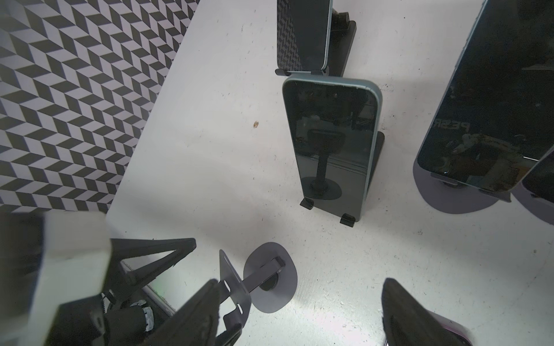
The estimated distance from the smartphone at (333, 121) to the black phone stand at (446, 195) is 0.17 metres.
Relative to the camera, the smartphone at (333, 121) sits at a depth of 0.14 metres.
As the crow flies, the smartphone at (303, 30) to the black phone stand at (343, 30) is 0.11 metres.
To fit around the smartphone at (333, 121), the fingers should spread 0.07 metres.
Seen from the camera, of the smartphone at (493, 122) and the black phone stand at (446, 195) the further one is the black phone stand.
